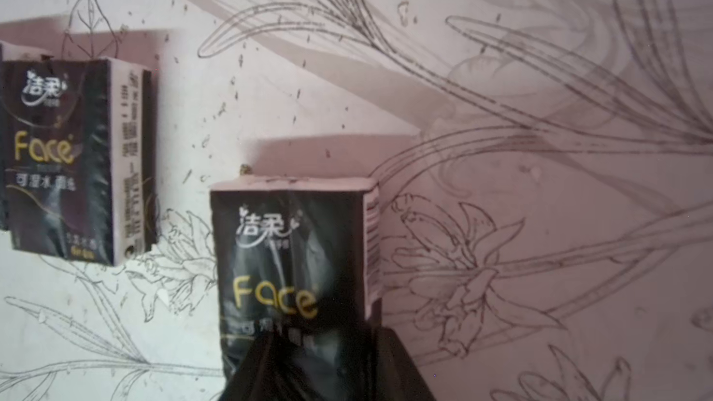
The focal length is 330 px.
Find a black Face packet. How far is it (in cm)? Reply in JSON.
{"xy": [295, 231], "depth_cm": 8.4}
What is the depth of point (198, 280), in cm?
12.1
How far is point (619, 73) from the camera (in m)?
0.081
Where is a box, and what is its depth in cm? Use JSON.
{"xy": [73, 114], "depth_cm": 10.3}
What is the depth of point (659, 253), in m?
0.080
